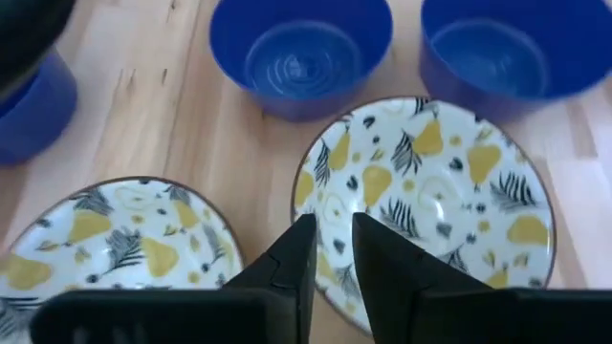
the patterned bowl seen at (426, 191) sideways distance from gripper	0.063 m right.
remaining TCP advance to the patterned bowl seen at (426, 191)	0.081 m.
